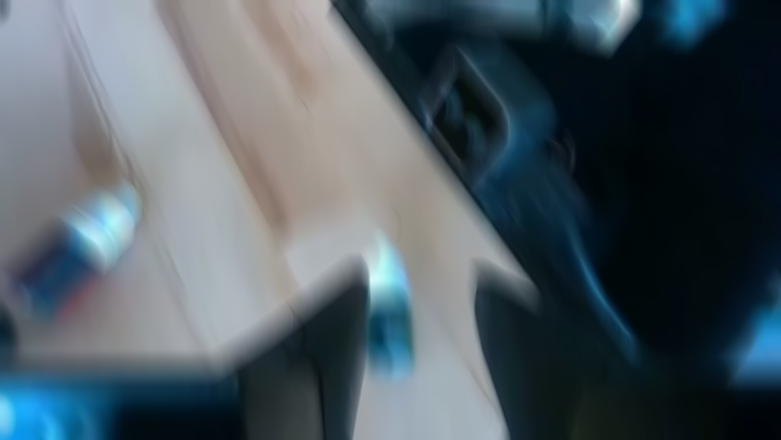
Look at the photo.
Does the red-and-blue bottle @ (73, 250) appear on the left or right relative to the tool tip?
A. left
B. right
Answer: A. left
